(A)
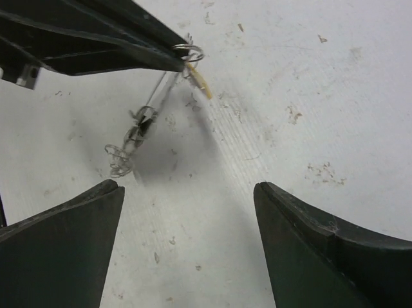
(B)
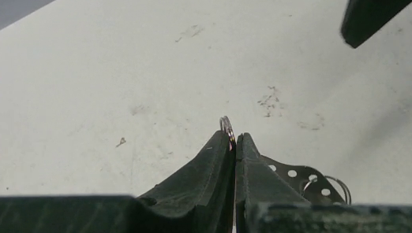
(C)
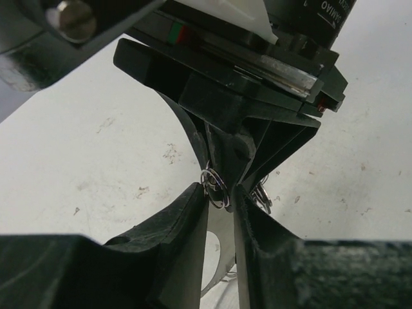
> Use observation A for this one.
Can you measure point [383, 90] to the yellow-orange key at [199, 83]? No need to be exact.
I'd say 19 centimetres.
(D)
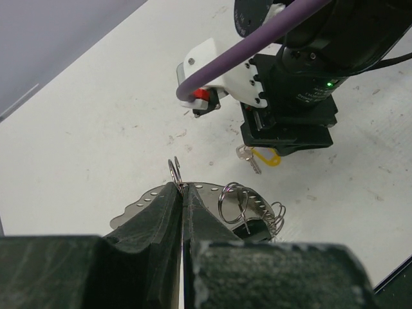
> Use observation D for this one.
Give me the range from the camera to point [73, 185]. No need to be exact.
48 centimetres from the camera.
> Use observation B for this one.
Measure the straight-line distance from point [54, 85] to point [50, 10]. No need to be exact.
Roughly 15 centimetres.
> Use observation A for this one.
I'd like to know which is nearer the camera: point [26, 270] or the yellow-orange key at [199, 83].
Point [26, 270] is closest.
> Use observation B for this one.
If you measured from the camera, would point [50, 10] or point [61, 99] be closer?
It looks like point [61, 99] is nearer.
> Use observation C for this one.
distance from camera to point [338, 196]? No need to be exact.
I'd estimate 33 centimetres.
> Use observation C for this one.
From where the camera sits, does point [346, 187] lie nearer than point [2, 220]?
Yep.
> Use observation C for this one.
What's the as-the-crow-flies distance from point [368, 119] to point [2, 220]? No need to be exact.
Around 54 centimetres.
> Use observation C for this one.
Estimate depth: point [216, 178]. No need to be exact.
About 15 centimetres from the camera.
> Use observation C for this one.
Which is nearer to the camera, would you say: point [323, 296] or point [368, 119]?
Should be point [323, 296].
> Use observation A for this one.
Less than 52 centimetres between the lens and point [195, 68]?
Yep.
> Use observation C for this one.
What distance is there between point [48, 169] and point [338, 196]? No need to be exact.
Close to 43 centimetres.
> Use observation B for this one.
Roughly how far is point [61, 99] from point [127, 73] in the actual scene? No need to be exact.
Estimated: 8 centimetres.
